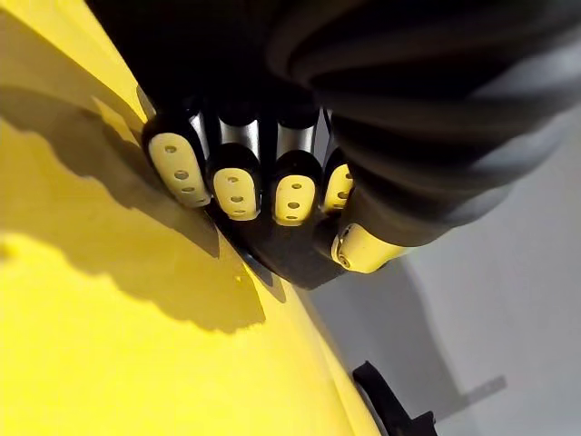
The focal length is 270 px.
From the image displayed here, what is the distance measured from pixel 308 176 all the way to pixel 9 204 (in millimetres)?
72

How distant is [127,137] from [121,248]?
0.061 meters

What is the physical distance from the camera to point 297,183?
96mm

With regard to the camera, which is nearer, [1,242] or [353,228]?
[1,242]

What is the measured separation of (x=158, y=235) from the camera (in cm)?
7.0

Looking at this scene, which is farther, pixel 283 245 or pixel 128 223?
pixel 283 245

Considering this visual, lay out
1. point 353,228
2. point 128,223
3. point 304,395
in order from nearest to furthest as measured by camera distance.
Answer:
point 128,223 < point 353,228 < point 304,395

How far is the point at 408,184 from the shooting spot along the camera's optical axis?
6.4cm

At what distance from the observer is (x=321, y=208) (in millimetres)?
109

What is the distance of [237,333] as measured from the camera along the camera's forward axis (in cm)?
8.2

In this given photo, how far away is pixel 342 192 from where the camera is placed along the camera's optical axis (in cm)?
9.8

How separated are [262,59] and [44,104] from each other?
5.9 centimetres

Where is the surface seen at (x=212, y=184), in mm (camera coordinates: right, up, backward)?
(-31, 15, -99)

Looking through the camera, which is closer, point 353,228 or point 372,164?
point 372,164

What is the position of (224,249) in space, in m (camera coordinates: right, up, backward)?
(-0.032, -0.010, -0.121)

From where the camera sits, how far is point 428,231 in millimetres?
78

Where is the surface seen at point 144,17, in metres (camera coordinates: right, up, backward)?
(-0.040, 0.054, -0.071)

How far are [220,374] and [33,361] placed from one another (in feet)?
0.121

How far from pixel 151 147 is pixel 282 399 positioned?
90 millimetres

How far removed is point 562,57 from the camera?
44 mm

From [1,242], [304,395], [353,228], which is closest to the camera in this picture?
[1,242]

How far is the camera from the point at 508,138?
0.052 m

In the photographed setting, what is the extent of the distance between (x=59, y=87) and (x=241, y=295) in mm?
89
